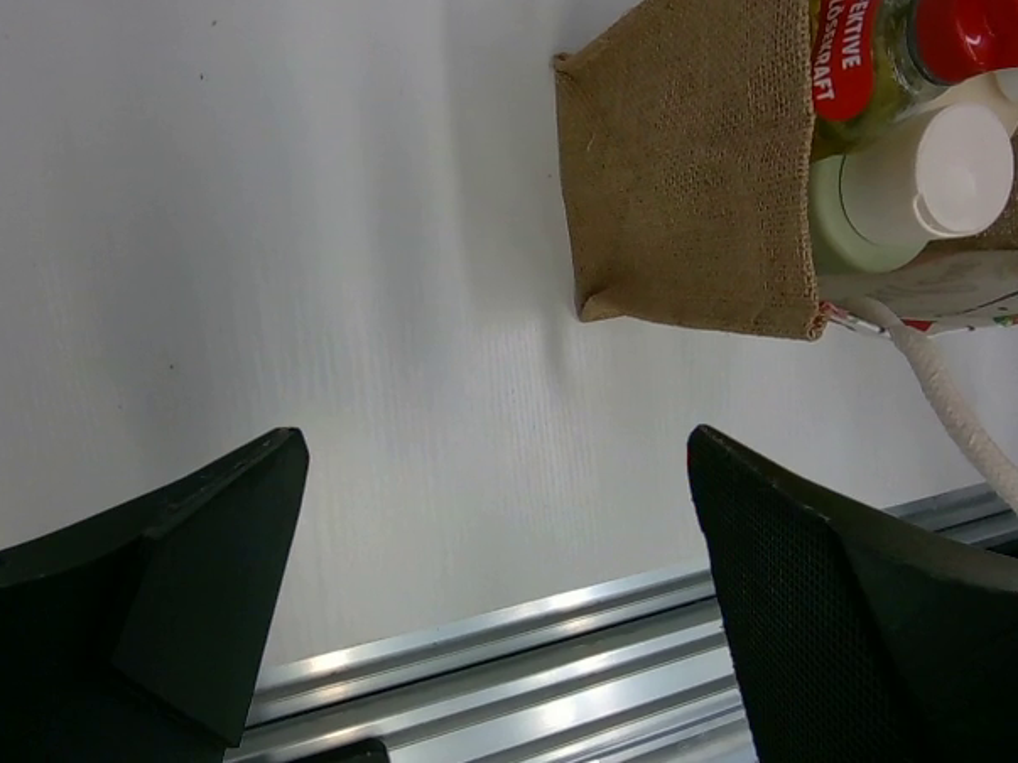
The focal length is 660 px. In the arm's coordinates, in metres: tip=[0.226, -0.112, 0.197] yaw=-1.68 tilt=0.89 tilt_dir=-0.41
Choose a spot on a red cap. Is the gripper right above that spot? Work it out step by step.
Red cap: at (968, 7)
Where the gripper would land: (367, 386)
Gap right in the image ≈ 0.129 m
Gap up in the image ≈ 0.112 m
Image right, in the arm's axes = (cos(yaw), sin(yaw)) = (cos(-1.68), sin(-1.68)) = (-0.109, -0.994)
Image up, in the arm's axes = (-sin(yaw), cos(yaw)) = (0.994, -0.109)
Move = gap right * image right + gap up * image up = 0.129 * (-0.109, -0.994) + 0.112 * (0.994, -0.109) = (0.097, -0.140) m
Goal = tip + move = (0.226, -0.112) + (0.097, -0.140) = (0.323, -0.252) m
Distance to move = sqrt(0.097^2 + (-0.140)^2) = 0.170 m
Lined up (within 0.02 m)? 0.170 >= 0.02, so no
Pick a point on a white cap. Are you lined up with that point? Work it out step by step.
White cap: at (934, 179)
Where the gripper would land: (367, 386)
Gap right in the image ≈ 0.174 m
Gap up in the image ≈ 0.079 m
Image right, in the arm's axes = (cos(yaw), sin(yaw)) = (cos(-1.68), sin(-1.68)) = (-0.109, -0.994)
Image up, in the arm's axes = (-sin(yaw), cos(yaw)) = (0.994, -0.109)
Move = gap right * image right + gap up * image up = 0.174 * (-0.109, -0.994) + 0.079 * (0.994, -0.109) = (0.060, -0.182) m
Goal = tip + move = (0.226, -0.112) + (0.060, -0.182) = (0.286, -0.294) m
Distance to move = sqrt(0.060^2 + (-0.182)^2) = 0.192 m
Lined up (within 0.02 m)? 0.192 >= 0.02, so no
